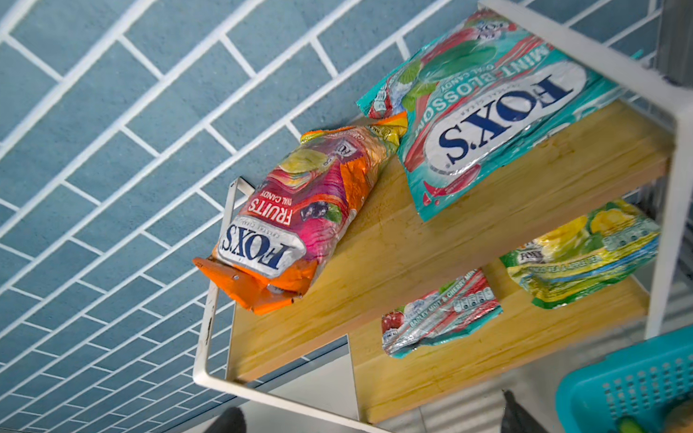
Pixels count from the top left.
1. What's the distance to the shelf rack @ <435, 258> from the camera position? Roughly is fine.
Close to 19 cm.
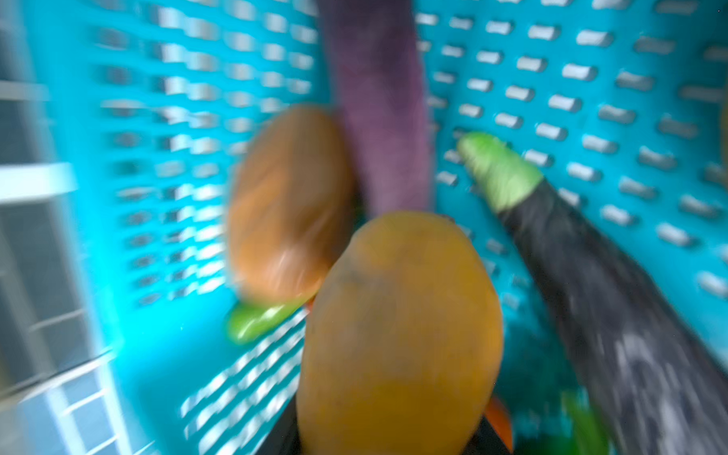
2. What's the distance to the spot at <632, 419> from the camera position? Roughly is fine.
Close to 6 cm.
